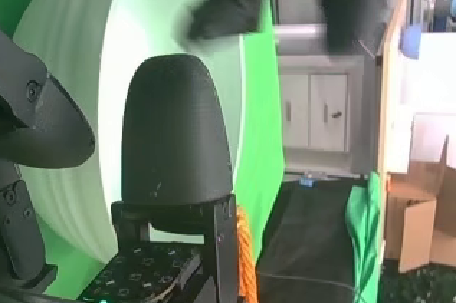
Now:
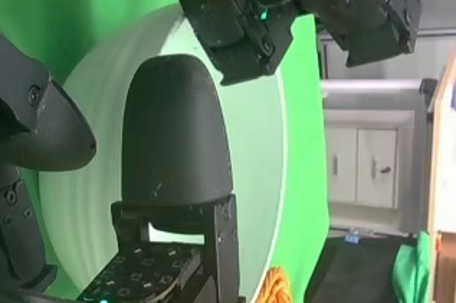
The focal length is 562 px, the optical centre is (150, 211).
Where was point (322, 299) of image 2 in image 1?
[279, 241]
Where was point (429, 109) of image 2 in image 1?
[378, 53]
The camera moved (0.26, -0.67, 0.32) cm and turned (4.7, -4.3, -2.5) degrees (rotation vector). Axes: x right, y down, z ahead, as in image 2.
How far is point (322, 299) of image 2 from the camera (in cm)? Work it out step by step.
Match in image 1: (279, 241)
Lens distortion: small
Corrected for the turn = (279, 241) rotated by (-4.7, 4.3, 2.5) degrees = (323, 295)
Disparity in y = 295 − 299 = -4 px, too small to triangulate
Estimated depth ≈ 127.8 cm
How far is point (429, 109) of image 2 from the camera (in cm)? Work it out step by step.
Match in image 1: (378, 53)
Lens distortion: small
Corrected for the turn = (378, 53) rotated by (-4.7, 4.3, 2.5) degrees = (430, 108)
Disparity in x = 430 − 429 = 1 px, too small to triangulate
Estimated depth ≈ 210.0 cm
